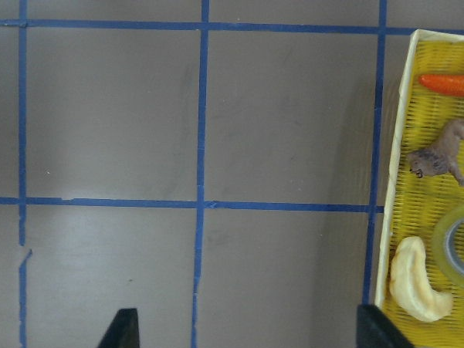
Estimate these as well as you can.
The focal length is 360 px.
Q1. What's the remaining forward stroke to the tape at (447, 258)? I need it in meters. Number only.
A1. 0.300

Q2. How far is the tape at (447, 258) laterally from where the fingertips are? I need it in meters.
A2. 0.282 to the right

